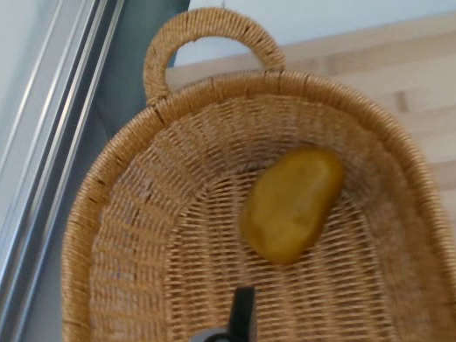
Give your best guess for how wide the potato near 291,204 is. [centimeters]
5.8 cm
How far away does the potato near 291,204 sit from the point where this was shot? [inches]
14.6 in
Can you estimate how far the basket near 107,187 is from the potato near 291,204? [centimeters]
14.5 cm
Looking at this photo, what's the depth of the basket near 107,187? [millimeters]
406 mm
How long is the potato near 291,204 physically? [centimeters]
9.0 cm
